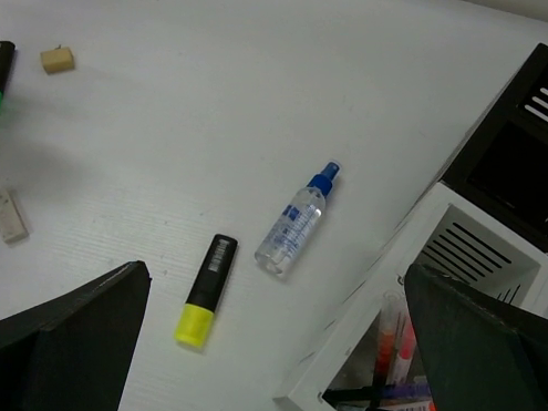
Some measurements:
Depth-wise, of the spot at pixel column 447, row 345 and the spot at pixel column 291, row 219, the nearer is the spot at pixel column 447, row 345.
Relative to the camera, the spot at pixel column 44, row 299 sits at a depth of thirty-nine centimetres.
Between the spot at pixel column 539, row 374 and the spot at pixel column 38, row 273, the object deeper in the scene is the spot at pixel column 38, row 273.
The extra depth of the spot at pixel column 126, row 32 over the spot at pixel column 97, row 157 is seven centimetres.
In the real scene, the spot at pixel column 97, row 157 and the spot at pixel column 447, row 345 are separated by forty-two centimetres, point to point.
Going straight from the spot at pixel column 291, row 219 to the spot at pixel column 44, row 299 covers twenty-four centimetres.
A straight line from the spot at pixel column 38, row 273 to the spot at pixel column 126, row 32 would be thirty centimetres long.
